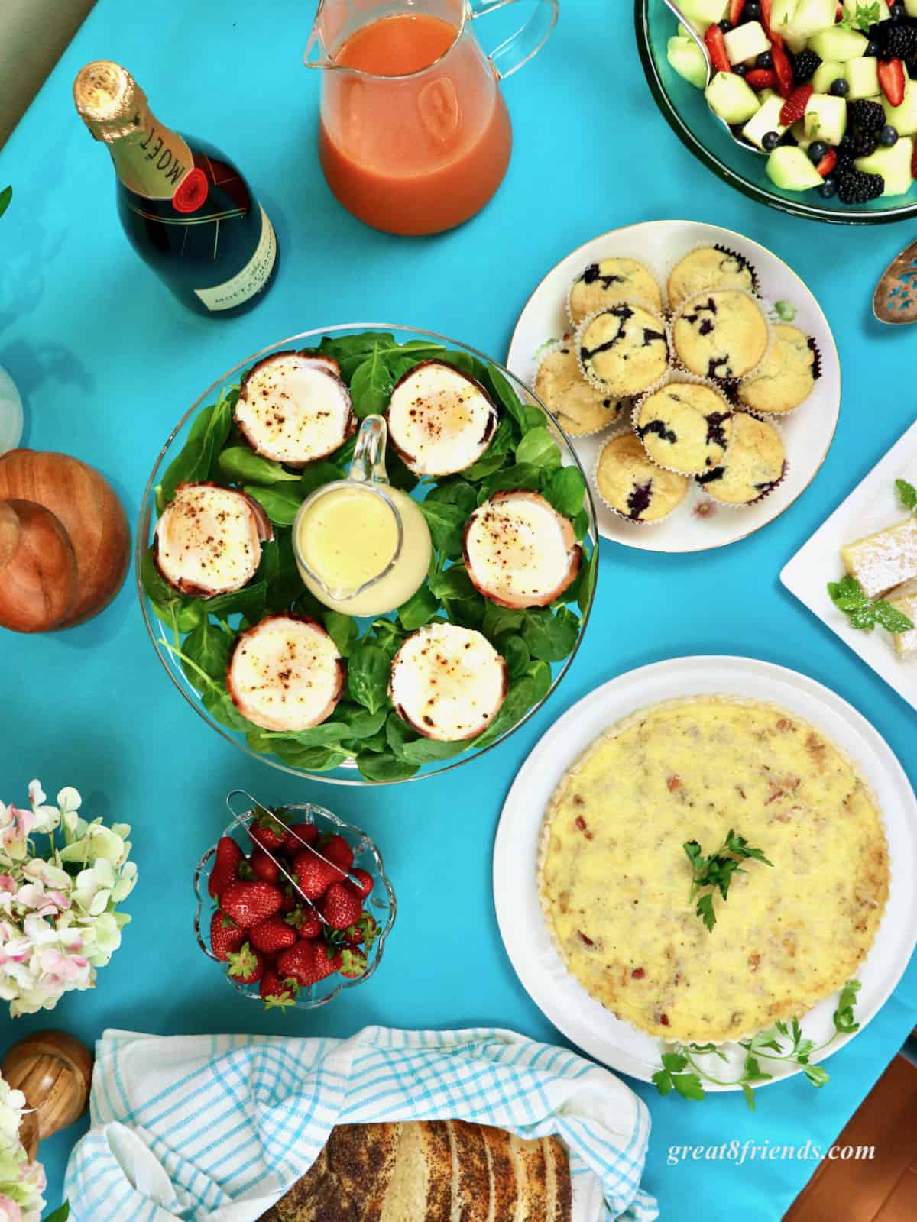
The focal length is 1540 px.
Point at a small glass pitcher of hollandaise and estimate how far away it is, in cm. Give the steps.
Location: (364, 535)
Opposite edges: (358, 614), (368, 415)
Apparent span = sqrt((368 - 358)**2 + (614 - 415)**2) = 199 px
Physical span ~ 11.7 cm
Depth = focal length * physical span / apparent span = 1540 * 11.7 / 199 = 90.5 cm
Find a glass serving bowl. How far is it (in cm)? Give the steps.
Location: (150, 517)
Opposite edges: (246, 751), (440, 337)
Apparent span = sqrt((440 - 246)**2 + (751 - 337)**2) = 457 px
Physical span ~ 30.1 cm
Depth = focal length * physical span / apparent span = 1540 * 30.1 / 457 = 101.4 cm
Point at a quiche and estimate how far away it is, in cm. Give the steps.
Location: (653, 873)
Opposite edges: (545, 914), (880, 822)
Apparent span = sqrt((880 - 545)**2 + (914 - 822)**2) = 347 px
Physical span ~ 25.5 cm
Depth = focal length * physical span / apparent span = 1540 * 25.5 / 347 = 113.2 cm
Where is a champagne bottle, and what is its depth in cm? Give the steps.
Location: (179, 199)
Opposite edges: (85, 67), (254, 305)
Apparent span = sqrt((254 - 85)**2 + (305 - 67)**2) = 292 px
Physical span ~ 19.2 cm
Depth = focal length * physical span / apparent span = 1540 * 19.2 / 292 = 101.3 cm
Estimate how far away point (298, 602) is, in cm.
96.9
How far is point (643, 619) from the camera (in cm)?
113.0
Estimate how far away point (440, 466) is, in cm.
93.7
